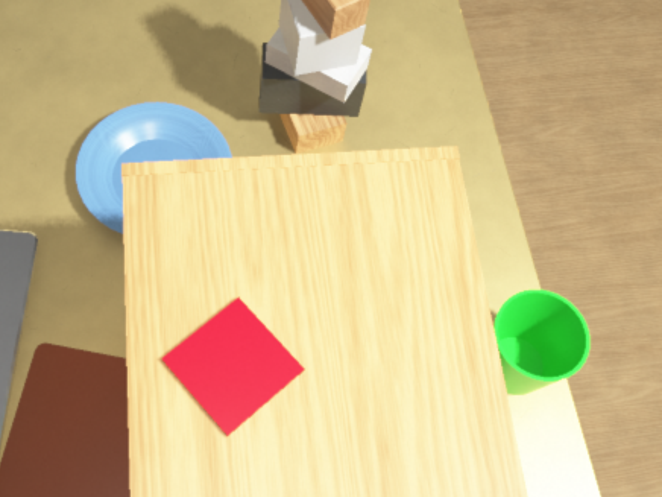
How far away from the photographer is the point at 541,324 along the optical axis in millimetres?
834

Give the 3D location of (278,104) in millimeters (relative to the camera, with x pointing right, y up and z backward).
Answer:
(-48, 133, -882)

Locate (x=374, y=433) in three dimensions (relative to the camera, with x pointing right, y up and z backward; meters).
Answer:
(0.024, -0.106, -0.562)

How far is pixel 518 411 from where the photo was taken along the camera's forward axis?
0.84m

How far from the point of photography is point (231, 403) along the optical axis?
0.56 m

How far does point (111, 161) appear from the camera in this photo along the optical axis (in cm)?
88.7

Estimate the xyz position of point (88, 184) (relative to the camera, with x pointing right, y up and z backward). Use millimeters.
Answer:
(-220, 58, -864)

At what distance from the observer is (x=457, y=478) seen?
55.7 cm

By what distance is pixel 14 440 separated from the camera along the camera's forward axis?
778mm

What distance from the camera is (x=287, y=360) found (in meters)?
0.57

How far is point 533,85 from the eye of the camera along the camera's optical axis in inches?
77.42

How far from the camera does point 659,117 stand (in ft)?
6.45
